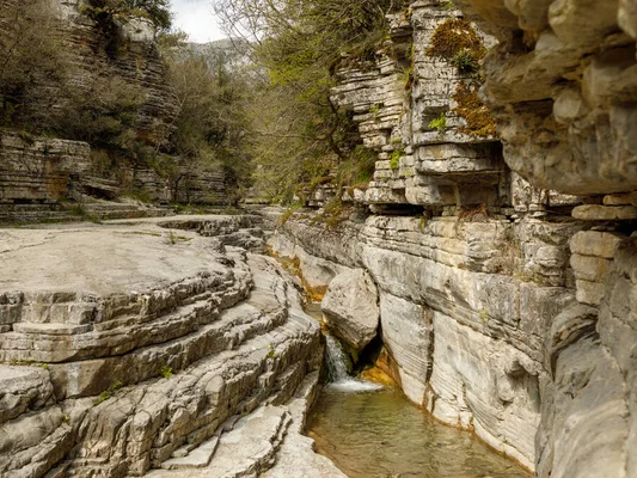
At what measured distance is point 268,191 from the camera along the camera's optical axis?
21.5m

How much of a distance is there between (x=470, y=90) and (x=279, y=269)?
29.8ft

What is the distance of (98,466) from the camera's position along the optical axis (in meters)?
5.74

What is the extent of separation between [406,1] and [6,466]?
39.6 feet

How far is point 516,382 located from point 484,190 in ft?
11.7

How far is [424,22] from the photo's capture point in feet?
30.7

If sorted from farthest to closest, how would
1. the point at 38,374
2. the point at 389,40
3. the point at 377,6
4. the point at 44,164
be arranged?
the point at 44,164 > the point at 377,6 > the point at 389,40 > the point at 38,374

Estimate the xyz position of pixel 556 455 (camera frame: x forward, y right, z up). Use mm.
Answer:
(3333, 1587, -1450)

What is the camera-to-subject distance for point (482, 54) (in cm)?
895

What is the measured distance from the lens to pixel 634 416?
272 centimetres

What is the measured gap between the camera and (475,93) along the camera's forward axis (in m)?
8.79

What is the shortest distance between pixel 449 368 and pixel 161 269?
572 centimetres

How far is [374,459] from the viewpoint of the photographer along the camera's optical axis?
7969 millimetres

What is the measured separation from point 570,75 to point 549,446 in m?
2.62

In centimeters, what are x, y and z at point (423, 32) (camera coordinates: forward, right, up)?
(933, 198, 389)

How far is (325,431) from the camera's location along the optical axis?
882 cm

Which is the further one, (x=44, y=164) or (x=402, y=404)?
(x=44, y=164)

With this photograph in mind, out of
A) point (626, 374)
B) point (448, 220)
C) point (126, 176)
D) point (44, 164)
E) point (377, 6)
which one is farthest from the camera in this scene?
point (126, 176)

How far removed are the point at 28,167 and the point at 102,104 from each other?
846 cm

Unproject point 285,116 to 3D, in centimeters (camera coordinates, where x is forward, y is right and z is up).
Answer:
(1707, -117, 426)

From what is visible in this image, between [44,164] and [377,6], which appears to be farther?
[44,164]

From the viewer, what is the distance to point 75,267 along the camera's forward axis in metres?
8.16

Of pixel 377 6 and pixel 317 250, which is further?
pixel 317 250
